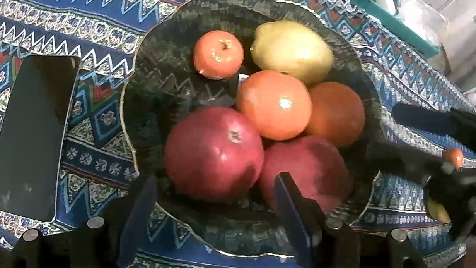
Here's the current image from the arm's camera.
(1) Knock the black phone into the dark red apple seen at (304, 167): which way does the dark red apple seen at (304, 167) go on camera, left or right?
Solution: Right
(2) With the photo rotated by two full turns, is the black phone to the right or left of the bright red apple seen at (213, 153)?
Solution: Left
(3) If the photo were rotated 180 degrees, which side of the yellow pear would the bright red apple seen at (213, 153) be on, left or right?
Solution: Right
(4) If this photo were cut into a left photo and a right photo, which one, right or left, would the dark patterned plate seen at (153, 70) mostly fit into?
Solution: Left
